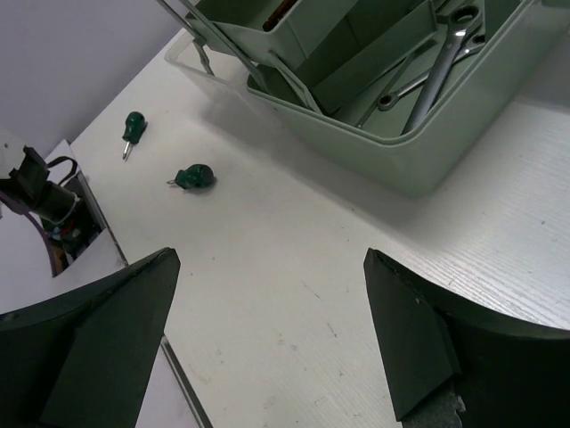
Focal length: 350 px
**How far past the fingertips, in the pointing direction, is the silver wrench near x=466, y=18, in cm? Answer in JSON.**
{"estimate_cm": 35.8}

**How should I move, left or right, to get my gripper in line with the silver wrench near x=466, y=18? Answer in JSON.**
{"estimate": "right"}

